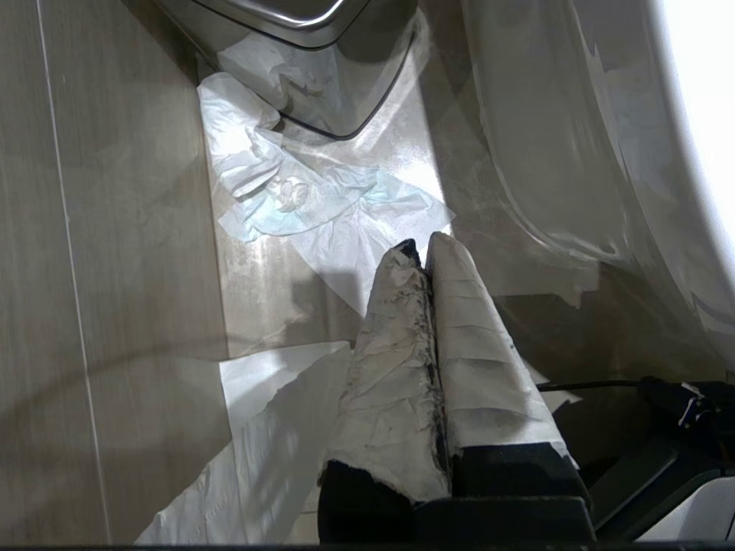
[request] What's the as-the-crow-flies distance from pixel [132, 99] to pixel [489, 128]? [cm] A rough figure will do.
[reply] Approximately 40 centimeters.
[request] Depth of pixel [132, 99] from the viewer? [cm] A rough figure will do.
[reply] Approximately 46 centimeters.
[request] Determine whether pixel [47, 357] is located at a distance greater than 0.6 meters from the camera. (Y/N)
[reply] N.
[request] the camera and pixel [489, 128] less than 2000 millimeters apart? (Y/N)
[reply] Y.
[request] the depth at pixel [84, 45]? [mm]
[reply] Approximately 395 millimeters.
